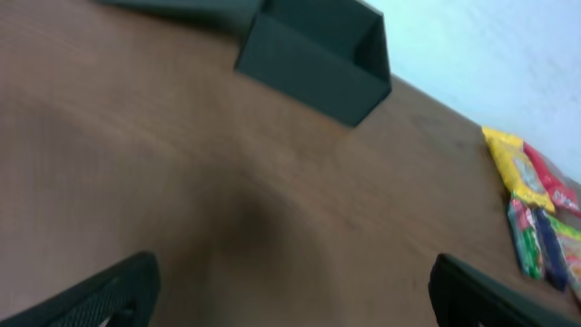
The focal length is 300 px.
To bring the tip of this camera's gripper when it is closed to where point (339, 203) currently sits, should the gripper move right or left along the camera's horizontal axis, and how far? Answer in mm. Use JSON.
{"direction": "right", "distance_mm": 54}

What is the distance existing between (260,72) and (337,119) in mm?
120

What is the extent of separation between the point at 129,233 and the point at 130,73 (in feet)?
0.54

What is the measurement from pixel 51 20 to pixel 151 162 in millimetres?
177

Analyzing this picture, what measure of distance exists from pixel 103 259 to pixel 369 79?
31.3 cm

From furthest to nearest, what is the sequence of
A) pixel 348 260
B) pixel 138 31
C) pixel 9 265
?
pixel 138 31 → pixel 348 260 → pixel 9 265

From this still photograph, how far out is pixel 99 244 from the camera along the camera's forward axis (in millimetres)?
209

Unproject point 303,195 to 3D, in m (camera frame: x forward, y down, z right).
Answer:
(0.315, 0.034, 0.011)

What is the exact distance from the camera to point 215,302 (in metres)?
0.23

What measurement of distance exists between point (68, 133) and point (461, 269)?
282mm

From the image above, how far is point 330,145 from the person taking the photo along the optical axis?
1.231 feet

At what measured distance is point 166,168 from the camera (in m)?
0.26

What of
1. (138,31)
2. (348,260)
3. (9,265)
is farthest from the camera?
(138,31)

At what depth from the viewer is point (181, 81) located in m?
0.32

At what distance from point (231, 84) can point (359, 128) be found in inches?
7.42

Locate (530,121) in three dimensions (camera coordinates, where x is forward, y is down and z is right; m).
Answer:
(0.634, -0.092, 0.517)

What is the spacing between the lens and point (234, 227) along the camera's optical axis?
26.2 centimetres

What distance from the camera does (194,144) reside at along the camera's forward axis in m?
0.28

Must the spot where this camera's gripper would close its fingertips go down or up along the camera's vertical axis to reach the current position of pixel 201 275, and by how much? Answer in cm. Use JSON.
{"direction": "down", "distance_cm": 5.4}

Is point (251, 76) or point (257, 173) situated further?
point (251, 76)

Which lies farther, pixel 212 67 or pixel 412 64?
pixel 412 64

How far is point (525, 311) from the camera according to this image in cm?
5.9

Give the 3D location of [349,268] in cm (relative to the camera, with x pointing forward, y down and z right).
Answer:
(29.6, 10.5, 5.7)

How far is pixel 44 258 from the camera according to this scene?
0.19 meters

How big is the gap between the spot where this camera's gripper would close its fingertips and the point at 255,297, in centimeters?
16.6

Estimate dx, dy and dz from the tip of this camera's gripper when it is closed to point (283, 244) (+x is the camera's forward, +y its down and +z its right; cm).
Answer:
(18.1, 4.2, -0.8)

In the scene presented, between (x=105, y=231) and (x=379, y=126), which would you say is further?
(x=379, y=126)
